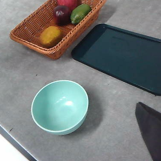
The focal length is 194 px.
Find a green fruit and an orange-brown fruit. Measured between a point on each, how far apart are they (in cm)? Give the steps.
Green fruit: pixel (80, 13), depth ≈ 58.9 cm
Orange-brown fruit: pixel (50, 35), depth ≈ 55.1 cm
Gap in the image plane ≈ 11.4 cm
Depth gap = 58.9 - 55.1 = 3.8 cm
Distance = √(gap in the image plane² + depth gap²) = √(11.4² + 3.8²) = 12.0 cm
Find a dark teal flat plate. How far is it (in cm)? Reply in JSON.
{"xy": [131, 56], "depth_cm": 50.2}
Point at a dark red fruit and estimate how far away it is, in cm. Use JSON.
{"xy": [61, 14], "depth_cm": 60.2}
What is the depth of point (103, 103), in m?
0.436
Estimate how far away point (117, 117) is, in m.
0.407
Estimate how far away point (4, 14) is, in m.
0.801
